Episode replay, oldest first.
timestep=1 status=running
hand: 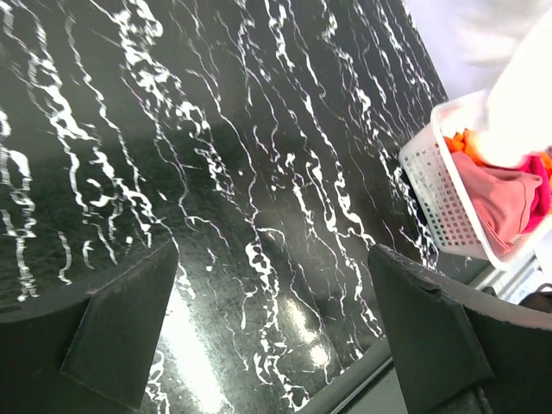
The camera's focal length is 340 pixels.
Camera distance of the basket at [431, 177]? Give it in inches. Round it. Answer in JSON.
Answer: {"answer_in": 21}
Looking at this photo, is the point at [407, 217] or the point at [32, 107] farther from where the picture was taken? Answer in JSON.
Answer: {"answer": "point at [407, 217]"}
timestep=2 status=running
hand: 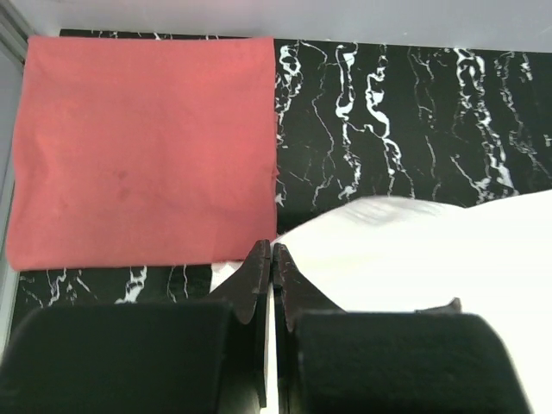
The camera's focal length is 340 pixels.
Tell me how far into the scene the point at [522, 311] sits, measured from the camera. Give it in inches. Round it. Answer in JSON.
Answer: {"answer_in": 13}
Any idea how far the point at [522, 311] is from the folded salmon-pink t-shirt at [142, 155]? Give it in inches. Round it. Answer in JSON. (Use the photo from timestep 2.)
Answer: {"answer_in": 16}
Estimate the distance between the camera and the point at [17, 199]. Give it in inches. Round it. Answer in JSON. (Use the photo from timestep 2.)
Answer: {"answer_in": 12}
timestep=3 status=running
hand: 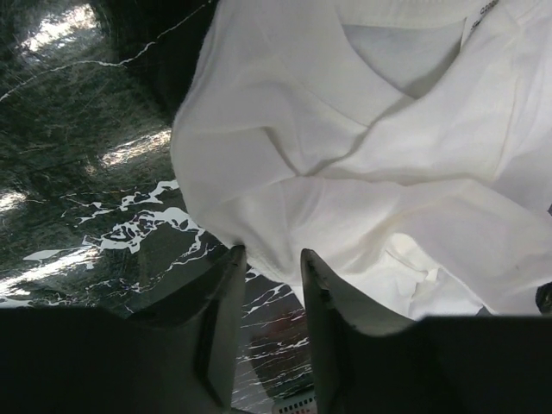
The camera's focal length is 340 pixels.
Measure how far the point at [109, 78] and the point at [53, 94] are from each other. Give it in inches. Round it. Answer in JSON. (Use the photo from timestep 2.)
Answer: {"answer_in": 2}
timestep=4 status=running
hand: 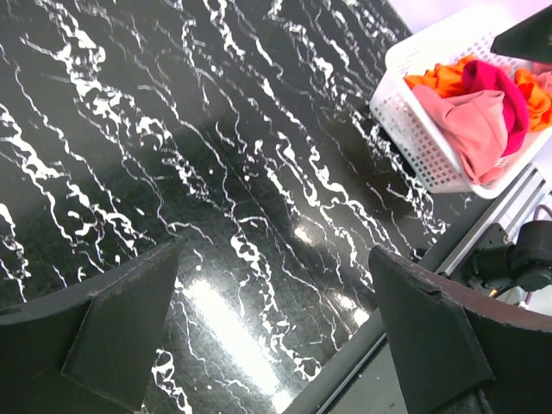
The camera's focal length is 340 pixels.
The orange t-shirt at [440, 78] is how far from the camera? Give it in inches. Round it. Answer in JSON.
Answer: {"answer_in": 20}
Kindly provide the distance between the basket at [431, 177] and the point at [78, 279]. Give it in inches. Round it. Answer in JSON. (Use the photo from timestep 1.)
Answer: {"answer_in": 19}
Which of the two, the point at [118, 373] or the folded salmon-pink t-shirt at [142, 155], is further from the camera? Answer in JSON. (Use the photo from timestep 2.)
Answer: {"answer": "folded salmon-pink t-shirt at [142, 155]"}
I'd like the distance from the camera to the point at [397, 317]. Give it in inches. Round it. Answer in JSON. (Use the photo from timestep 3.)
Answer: {"answer_in": 3}
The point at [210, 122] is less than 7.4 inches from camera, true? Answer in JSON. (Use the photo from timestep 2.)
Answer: {"answer": false}
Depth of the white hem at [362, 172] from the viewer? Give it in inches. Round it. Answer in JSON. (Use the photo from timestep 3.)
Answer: {"answer_in": 7}
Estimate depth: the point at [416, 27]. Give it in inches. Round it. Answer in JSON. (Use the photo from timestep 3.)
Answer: {"answer_in": 5}
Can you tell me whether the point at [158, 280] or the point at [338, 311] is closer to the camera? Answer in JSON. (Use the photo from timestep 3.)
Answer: {"answer": "point at [338, 311]"}
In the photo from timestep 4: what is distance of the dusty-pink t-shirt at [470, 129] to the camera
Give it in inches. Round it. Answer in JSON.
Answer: {"answer_in": 17}
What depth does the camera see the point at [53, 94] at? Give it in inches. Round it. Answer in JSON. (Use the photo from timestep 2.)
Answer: {"answer_in": 13}
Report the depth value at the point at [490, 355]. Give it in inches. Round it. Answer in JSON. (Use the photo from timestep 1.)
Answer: {"answer_in": 3}
